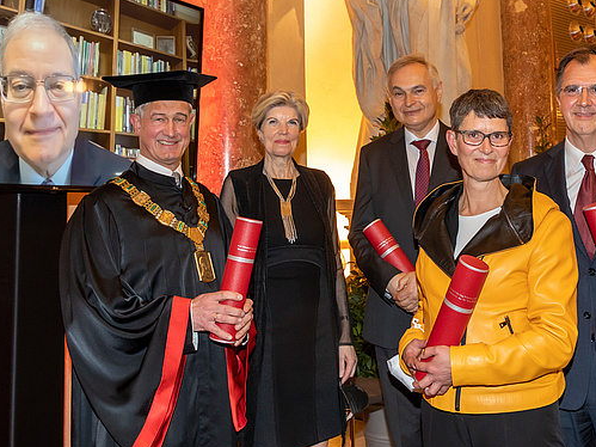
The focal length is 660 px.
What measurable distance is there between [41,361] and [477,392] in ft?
5.74

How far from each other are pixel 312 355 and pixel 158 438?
0.75 m

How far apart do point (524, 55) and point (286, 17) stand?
3026 millimetres

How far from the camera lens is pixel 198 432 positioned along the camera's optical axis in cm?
229

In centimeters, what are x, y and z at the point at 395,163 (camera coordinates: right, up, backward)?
(42, 26, -277)

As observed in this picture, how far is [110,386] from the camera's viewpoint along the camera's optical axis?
2.18m

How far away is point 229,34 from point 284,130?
1.87 metres

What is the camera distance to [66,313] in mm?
2212

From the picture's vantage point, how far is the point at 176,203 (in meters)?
2.39

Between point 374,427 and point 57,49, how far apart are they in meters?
2.93

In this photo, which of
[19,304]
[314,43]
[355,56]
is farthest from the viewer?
[314,43]

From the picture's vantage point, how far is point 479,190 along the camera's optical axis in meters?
1.85

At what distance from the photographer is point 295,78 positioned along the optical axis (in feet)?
18.8

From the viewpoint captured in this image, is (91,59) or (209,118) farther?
(209,118)

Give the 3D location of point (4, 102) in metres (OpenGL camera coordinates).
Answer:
(-1.17, 0.49, -2.77)

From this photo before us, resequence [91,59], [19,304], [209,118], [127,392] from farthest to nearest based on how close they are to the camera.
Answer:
[209,118]
[91,59]
[19,304]
[127,392]

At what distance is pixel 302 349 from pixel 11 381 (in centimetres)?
110

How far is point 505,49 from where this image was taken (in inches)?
290

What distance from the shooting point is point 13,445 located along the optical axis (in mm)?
2618

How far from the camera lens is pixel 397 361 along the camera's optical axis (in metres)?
1.88

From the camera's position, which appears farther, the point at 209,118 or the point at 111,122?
the point at 209,118

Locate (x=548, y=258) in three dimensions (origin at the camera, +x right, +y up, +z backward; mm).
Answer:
(663, -94, -1691)

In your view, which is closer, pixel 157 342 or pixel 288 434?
pixel 157 342
